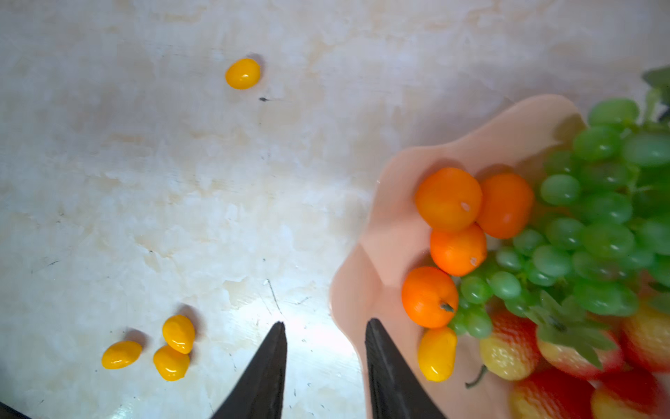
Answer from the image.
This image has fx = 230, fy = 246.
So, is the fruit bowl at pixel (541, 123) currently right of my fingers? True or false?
True.

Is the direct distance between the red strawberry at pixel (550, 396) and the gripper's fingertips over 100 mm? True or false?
True.

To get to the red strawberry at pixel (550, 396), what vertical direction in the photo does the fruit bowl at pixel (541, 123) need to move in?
Down.

